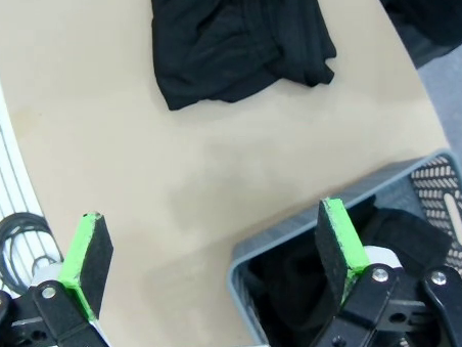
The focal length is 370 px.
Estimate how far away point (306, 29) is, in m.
0.504
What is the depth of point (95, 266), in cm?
11.4
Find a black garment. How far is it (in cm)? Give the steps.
Pixel: (237, 19)
Opposite edges: (153, 39), (318, 7)
Size in pixels = √((318 - 153)² + (39 - 7)²) = 168 px
Real size ≈ 24.0 cm
Distance = focal length × real size / size in pixels = 370 × 24.0 / 168 = 52.9 cm
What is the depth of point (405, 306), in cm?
8.2
